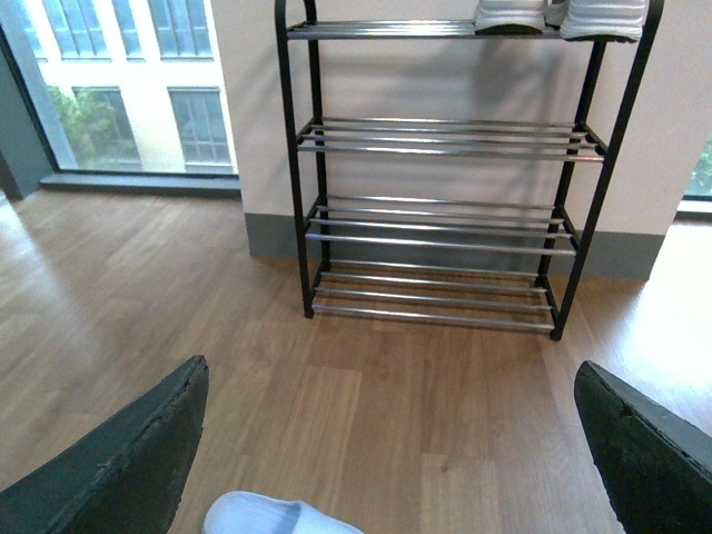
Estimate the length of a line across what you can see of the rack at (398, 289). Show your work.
True size: about 51.5 cm
Edge pixels: (289, 170), (613, 170)
Apparent size = 613 - 289 = 324 px
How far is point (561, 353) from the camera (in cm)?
83.0
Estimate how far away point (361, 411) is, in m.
0.73
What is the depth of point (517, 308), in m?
0.94
